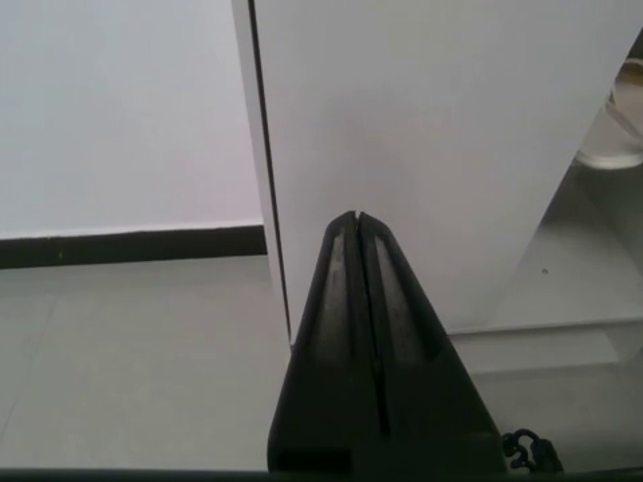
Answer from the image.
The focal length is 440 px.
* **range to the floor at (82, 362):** 57 cm.
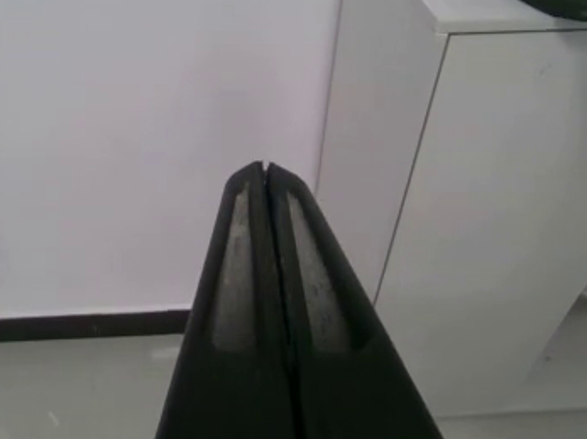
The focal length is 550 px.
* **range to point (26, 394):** 83 cm.
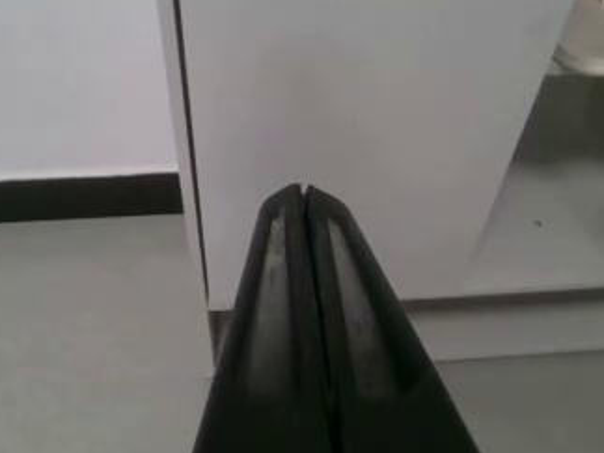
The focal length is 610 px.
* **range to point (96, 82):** 59 cm.
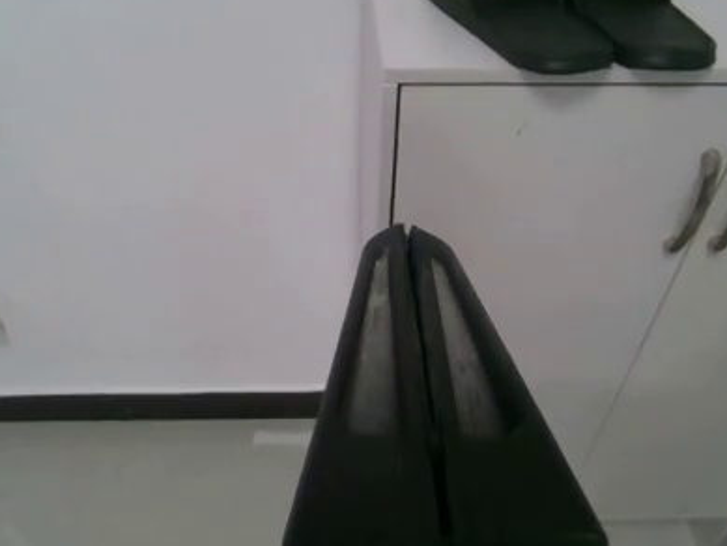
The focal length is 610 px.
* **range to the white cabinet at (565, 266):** 45 cm.
